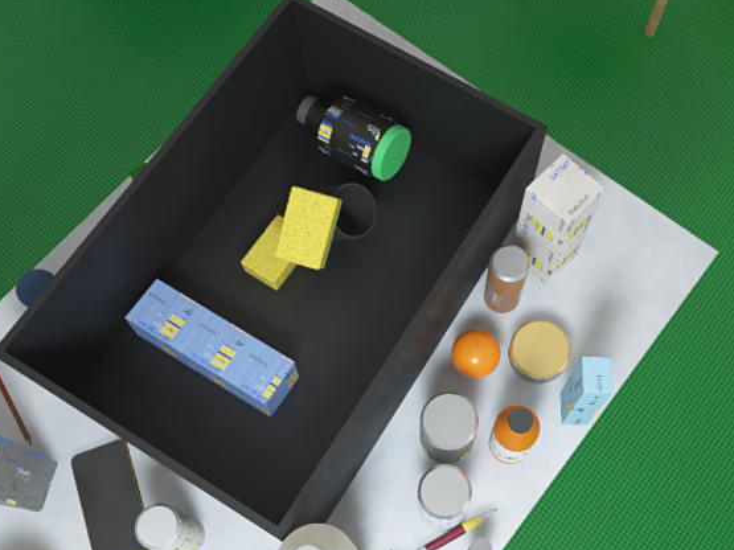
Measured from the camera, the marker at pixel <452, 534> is 1.15 m away.
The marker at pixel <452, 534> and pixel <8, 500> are 0.55 m apart.
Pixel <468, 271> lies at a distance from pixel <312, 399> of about 0.28 m.
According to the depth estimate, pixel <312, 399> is 1.24 m from the camera.
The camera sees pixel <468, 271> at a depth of 1.17 m.
